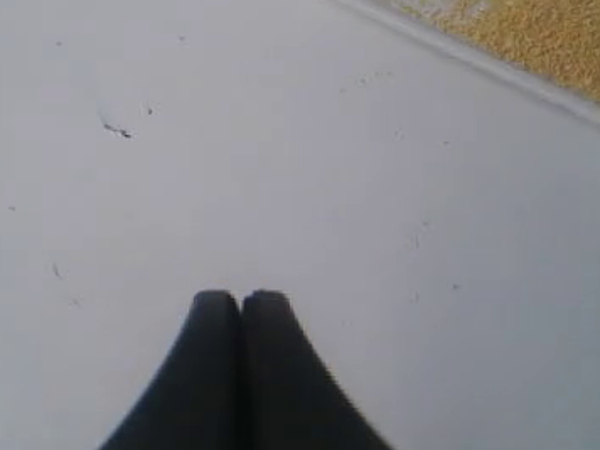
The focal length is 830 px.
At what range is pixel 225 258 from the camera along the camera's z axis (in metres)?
0.299

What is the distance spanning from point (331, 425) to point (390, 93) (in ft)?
0.917

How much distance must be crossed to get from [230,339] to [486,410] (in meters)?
0.187

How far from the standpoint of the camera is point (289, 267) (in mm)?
298

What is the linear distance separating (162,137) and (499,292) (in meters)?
0.141

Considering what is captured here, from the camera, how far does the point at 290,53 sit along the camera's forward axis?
1.196 feet

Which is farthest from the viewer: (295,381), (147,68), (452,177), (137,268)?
(147,68)

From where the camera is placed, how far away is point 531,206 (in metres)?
0.319

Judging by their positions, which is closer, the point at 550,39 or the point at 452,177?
the point at 452,177

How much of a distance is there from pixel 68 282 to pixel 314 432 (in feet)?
0.734

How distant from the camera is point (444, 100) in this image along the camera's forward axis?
0.350m

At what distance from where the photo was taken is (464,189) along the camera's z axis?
322mm

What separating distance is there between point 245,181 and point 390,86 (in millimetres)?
81

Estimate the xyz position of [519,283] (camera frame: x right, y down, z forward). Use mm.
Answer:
(75, 20, 299)

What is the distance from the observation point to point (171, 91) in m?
0.348

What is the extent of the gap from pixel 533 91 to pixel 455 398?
0.144 metres

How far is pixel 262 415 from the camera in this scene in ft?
0.286

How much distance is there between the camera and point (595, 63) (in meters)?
0.361

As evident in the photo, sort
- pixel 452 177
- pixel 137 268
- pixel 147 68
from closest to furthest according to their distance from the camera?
pixel 137 268
pixel 452 177
pixel 147 68

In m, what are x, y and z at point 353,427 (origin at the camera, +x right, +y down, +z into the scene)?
(0.005, 0.020, 0.086)

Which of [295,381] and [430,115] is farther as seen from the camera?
[430,115]

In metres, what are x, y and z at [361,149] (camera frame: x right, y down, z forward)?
(0.025, -0.030, 0.333)
